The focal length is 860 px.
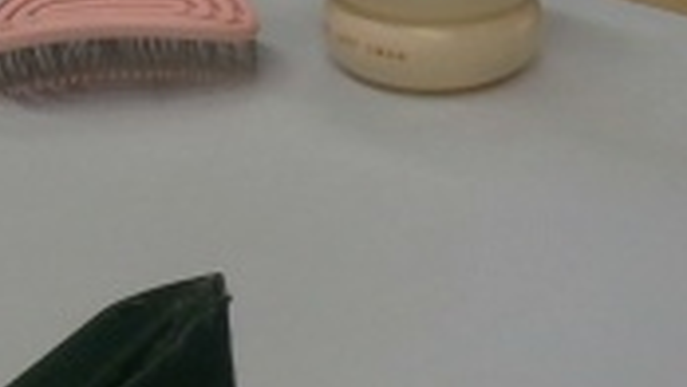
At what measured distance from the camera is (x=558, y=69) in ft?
1.322

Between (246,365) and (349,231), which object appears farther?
(349,231)

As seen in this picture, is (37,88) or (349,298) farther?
(37,88)

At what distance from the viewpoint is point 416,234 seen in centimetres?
29.4

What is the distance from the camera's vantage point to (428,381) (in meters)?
0.233

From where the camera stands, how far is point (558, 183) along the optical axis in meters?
0.316

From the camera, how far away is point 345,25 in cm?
38.8

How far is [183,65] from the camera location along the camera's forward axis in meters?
0.424

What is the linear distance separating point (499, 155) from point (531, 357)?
0.117 metres

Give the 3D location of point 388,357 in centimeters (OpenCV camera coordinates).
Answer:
(1.3, 4.6, 24.3)

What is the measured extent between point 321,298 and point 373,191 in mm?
63

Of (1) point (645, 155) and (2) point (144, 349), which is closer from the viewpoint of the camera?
(2) point (144, 349)

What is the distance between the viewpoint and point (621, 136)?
1.130ft

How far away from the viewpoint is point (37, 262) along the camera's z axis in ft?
0.978

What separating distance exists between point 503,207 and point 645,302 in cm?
6.9

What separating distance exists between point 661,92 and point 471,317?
181mm

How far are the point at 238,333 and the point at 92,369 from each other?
0.606 ft

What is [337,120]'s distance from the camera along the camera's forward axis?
0.370 m

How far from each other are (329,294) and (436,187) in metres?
0.070

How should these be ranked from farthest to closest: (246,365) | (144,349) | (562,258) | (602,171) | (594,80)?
1. (594,80)
2. (602,171)
3. (562,258)
4. (246,365)
5. (144,349)

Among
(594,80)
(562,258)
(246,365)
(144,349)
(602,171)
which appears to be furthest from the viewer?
(594,80)

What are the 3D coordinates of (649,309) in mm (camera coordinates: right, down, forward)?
(93, 35, 250)

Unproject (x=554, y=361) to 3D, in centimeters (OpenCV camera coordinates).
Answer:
(6.0, 4.7, 23.5)
